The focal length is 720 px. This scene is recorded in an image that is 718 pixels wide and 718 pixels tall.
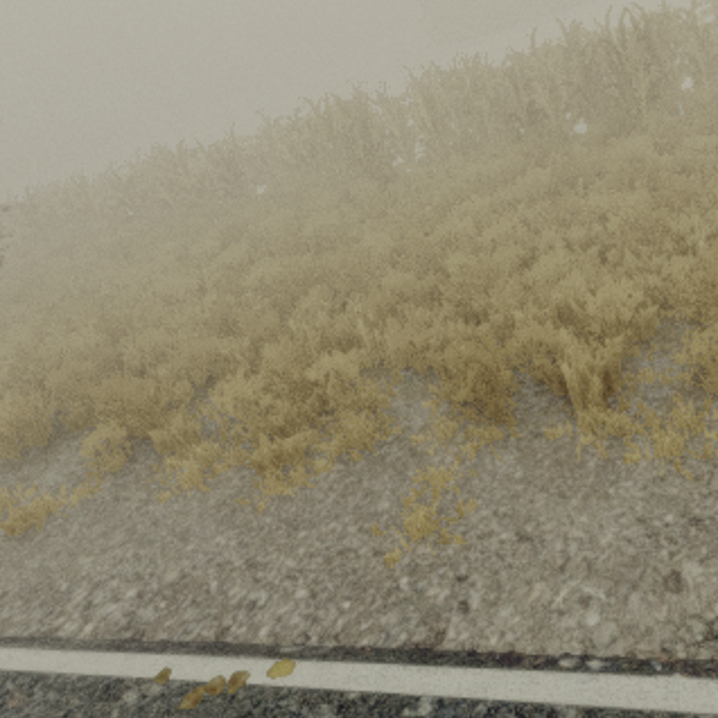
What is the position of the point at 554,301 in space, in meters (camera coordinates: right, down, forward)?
(1.85, -0.56, 6.59)

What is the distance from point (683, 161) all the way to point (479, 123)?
17.7 feet

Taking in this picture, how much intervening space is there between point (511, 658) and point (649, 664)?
0.68 meters

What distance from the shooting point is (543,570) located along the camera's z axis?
4210mm

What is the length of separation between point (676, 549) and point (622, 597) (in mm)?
426

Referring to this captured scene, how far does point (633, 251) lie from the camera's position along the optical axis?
728 centimetres

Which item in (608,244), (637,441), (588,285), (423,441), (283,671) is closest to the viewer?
(283,671)

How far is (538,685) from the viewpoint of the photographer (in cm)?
346

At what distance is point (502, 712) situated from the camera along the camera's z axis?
11.2 ft

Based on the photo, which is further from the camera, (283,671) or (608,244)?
(608,244)

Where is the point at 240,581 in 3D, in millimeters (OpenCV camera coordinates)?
(-772, 1483, 5293)

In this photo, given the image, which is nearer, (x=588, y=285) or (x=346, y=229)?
(x=588, y=285)

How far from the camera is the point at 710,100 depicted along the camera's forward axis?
10121 millimetres

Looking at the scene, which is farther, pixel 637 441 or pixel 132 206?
pixel 132 206

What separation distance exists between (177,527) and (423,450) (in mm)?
2117

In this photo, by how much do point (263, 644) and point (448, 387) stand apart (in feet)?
8.36

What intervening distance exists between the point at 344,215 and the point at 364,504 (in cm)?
756

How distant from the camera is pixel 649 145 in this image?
889cm

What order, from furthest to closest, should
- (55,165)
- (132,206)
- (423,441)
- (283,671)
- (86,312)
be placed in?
(55,165) > (132,206) > (86,312) > (423,441) > (283,671)

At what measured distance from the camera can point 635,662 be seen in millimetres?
3411

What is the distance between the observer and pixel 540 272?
22.9ft

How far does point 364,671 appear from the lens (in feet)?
13.1

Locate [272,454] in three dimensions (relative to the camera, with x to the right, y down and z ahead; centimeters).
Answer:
(-68, 75, 623)
